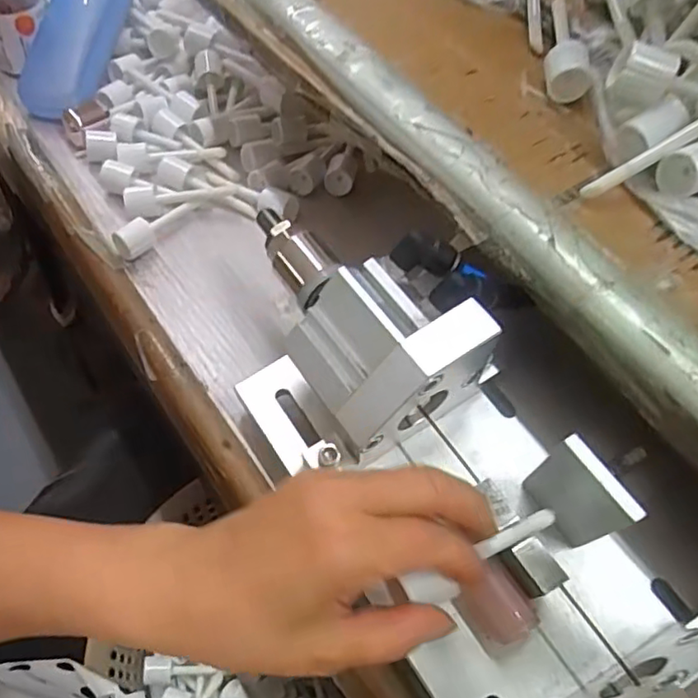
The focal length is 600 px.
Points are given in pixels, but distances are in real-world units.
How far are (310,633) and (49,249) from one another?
102.1 cm

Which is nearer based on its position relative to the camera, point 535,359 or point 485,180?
point 485,180

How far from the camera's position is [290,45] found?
0.355 m

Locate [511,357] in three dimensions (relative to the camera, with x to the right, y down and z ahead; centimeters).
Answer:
(8.2, 0.6, 32.4)

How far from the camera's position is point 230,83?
47.7 centimetres

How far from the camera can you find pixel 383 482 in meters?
0.203

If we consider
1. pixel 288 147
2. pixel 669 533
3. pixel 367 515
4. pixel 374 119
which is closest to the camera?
pixel 367 515

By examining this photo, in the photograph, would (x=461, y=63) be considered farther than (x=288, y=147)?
No

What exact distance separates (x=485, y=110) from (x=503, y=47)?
0.187ft

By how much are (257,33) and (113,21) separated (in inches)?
6.49

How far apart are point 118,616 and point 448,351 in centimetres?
16.0

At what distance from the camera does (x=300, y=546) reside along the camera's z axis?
0.184 m

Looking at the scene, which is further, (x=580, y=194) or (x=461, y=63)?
(x=461, y=63)

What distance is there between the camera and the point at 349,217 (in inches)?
17.36

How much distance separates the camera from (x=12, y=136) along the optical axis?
0.426 meters

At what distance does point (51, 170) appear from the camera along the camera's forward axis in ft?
1.355

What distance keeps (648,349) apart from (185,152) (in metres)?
0.333

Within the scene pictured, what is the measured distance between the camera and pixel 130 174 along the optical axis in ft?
1.320

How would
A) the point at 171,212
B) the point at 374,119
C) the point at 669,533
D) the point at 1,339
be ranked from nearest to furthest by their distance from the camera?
the point at 669,533 → the point at 374,119 → the point at 171,212 → the point at 1,339

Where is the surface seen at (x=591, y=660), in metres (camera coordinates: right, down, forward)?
(0.101, 0.133, 0.255)

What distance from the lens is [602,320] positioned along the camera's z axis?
0.253 meters

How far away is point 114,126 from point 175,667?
411mm

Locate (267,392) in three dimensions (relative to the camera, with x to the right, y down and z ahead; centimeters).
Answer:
(-4.4, 2.4, 31.2)
